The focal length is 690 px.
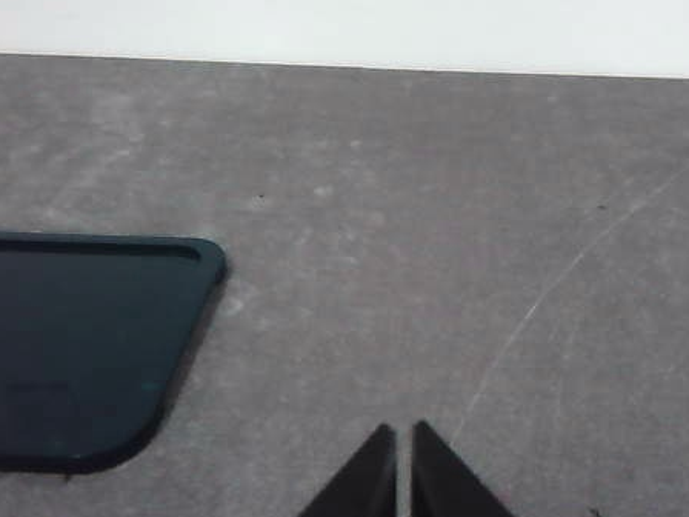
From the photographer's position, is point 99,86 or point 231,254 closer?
point 231,254

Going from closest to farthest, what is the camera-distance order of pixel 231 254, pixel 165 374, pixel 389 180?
pixel 165 374 → pixel 231 254 → pixel 389 180

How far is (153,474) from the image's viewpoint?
10.46 inches

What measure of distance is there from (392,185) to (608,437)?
9.80 inches

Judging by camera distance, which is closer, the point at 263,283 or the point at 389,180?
the point at 263,283

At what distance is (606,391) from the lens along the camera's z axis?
29.9cm

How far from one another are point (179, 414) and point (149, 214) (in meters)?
0.183

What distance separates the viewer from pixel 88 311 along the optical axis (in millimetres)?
350

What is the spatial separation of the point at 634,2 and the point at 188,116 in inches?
16.60

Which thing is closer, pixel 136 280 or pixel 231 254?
pixel 136 280

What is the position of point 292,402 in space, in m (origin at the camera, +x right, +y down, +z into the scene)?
(-0.022, 0.062, 0.297)

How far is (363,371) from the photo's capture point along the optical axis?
313 mm

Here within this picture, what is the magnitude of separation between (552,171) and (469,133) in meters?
0.088

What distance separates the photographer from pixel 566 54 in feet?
2.205

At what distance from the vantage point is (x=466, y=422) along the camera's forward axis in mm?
285

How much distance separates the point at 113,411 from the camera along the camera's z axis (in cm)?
28.8

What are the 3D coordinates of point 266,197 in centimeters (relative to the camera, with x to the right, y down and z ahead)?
(-5.1, -4.0, 46.1)

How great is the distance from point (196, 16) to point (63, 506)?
1.782 feet

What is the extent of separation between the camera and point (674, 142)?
54.6cm

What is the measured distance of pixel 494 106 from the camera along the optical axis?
2.010 feet

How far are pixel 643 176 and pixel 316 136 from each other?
250 mm

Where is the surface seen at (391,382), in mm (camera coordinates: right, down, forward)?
(21, 55, 307)

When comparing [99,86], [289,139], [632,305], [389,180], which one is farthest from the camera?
[99,86]
